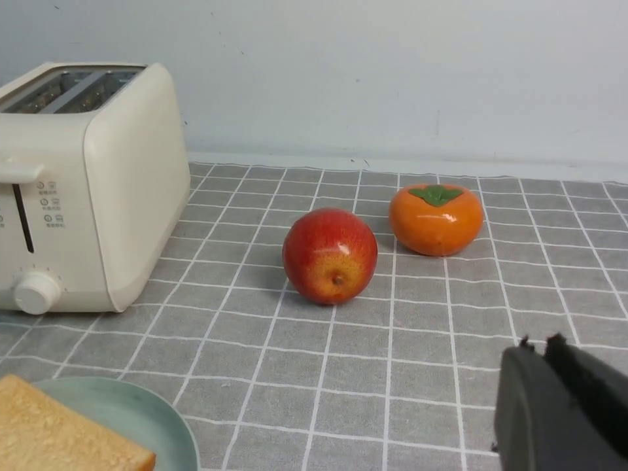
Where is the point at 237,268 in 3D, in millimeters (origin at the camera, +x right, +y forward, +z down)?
(-72, 551, 31)

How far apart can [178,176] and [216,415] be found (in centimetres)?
26.4

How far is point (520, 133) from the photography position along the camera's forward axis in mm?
722

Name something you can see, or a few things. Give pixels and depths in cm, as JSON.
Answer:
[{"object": "plate", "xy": [137, 412], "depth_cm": 38.2}]

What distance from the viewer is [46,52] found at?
774 millimetres

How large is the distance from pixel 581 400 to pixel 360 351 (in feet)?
1.173

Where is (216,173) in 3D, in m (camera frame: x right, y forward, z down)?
(-0.123, 0.748, -0.079)

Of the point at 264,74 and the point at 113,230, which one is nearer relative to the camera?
the point at 113,230

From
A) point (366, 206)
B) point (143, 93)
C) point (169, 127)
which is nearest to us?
point (143, 93)

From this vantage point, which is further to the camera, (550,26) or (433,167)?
(433,167)

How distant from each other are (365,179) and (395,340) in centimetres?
30.2

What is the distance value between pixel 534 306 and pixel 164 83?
14.76 inches

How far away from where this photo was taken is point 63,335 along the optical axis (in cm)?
47.0

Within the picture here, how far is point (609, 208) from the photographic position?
0.635 m

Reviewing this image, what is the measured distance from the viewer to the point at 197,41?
73.2cm

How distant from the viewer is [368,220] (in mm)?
624

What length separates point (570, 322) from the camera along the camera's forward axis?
0.466 meters

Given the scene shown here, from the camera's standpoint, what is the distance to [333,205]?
658 mm
